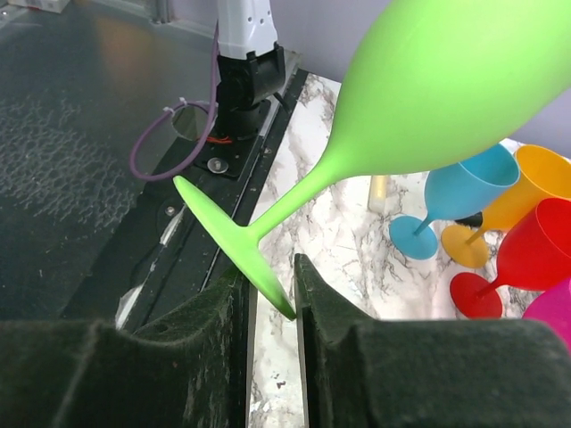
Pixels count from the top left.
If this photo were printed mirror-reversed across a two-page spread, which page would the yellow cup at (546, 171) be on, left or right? left
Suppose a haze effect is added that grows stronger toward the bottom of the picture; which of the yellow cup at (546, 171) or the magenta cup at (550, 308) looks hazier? the magenta cup
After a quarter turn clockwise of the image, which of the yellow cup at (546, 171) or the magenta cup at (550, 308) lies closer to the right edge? the yellow cup
